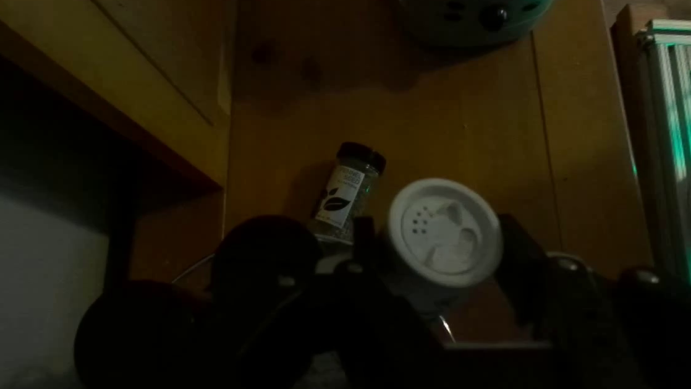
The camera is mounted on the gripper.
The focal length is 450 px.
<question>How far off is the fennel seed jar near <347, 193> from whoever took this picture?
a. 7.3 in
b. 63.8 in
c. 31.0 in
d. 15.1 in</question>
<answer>d</answer>
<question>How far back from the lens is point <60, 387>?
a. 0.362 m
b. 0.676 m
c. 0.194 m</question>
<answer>a</answer>
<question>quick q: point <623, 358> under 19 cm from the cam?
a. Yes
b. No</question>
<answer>a</answer>
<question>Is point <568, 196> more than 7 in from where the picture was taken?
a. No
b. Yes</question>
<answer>b</answer>
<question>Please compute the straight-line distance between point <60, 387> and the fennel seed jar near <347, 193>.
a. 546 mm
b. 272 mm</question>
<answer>b</answer>
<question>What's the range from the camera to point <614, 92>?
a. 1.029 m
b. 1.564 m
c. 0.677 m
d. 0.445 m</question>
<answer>d</answer>
